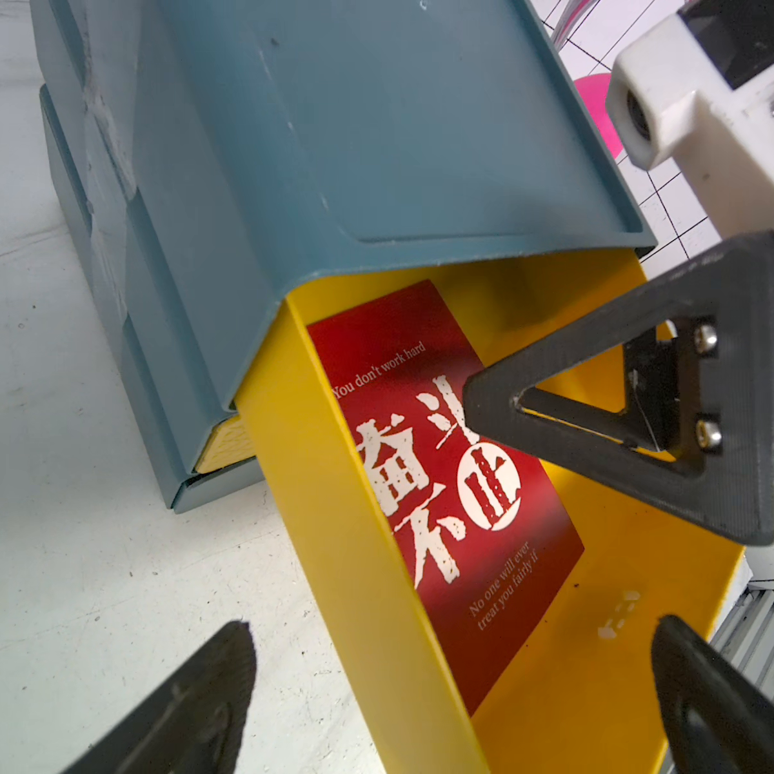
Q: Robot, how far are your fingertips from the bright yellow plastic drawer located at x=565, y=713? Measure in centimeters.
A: 7.4 cm
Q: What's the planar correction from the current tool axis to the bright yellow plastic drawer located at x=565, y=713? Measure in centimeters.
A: right: 3.9 cm, then down: 6.1 cm
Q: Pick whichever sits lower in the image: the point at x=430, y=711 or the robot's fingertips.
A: the point at x=430, y=711
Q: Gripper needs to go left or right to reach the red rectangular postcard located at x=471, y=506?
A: right
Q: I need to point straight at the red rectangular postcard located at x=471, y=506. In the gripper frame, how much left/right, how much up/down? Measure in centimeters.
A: right: 1.2 cm, then down: 3.2 cm
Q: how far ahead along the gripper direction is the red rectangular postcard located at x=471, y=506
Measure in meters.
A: 0.075 m
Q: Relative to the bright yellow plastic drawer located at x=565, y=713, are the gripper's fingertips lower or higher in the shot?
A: higher
